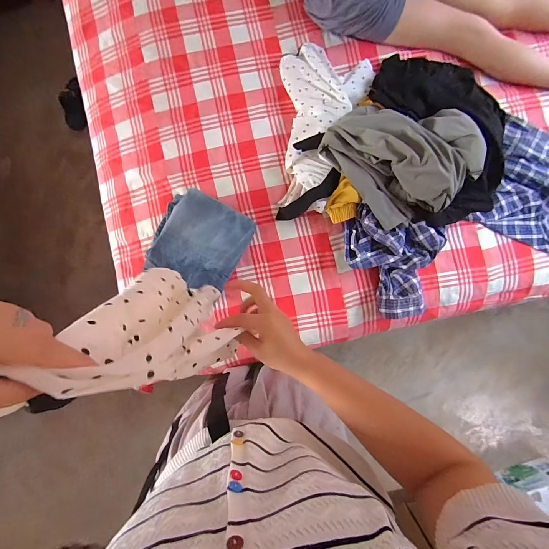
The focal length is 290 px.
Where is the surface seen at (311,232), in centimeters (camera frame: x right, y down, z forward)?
(10.8, -12.4, 87.0)

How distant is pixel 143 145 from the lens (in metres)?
0.908

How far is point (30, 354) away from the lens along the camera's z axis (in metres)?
0.177

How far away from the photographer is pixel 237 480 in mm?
282

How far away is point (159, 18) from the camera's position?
0.918 meters

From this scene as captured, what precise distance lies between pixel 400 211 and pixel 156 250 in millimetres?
684

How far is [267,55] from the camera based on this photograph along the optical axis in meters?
0.902

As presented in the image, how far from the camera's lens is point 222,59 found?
90.1 cm

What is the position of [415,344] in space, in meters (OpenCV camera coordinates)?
(0.656, 0.328, 1.370)

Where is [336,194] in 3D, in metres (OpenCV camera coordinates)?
(0.166, -0.215, 0.794)

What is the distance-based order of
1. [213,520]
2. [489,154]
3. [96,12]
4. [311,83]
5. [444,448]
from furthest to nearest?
[96,12], [311,83], [489,154], [444,448], [213,520]

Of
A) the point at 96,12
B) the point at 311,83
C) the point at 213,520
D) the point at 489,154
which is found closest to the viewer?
the point at 213,520

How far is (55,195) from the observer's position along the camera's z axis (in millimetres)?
1429

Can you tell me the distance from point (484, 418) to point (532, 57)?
1.415 meters

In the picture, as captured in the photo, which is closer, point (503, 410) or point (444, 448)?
point (444, 448)

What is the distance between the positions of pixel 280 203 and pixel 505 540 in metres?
0.782

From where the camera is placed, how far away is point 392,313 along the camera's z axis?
2.659 feet

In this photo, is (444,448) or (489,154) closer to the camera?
(444,448)

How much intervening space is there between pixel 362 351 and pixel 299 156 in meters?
1.016

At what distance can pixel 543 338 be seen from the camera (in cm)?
128.3

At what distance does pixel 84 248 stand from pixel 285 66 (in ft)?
3.926

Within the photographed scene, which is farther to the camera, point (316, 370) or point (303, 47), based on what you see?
point (303, 47)

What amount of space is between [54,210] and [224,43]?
112.2 centimetres
